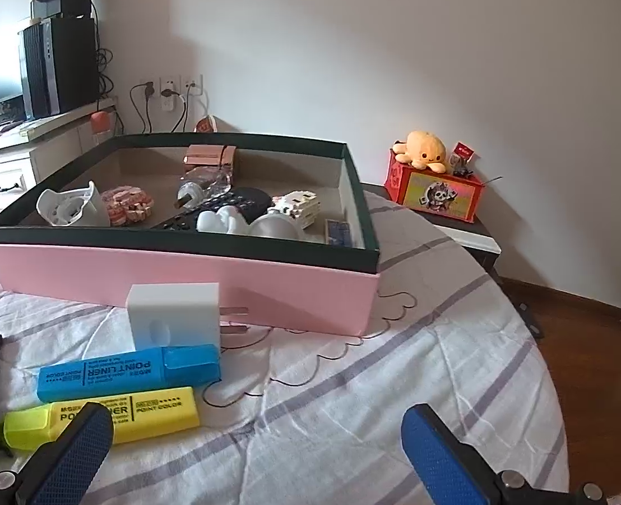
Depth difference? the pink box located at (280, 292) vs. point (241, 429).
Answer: by 4.8 centimetres
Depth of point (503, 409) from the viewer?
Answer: Depth: 16.4 centimetres.
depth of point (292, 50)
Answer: Roughly 109.3 centimetres from the viewpoint.
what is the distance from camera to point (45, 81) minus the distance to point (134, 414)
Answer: Looks like 66.4 centimetres.
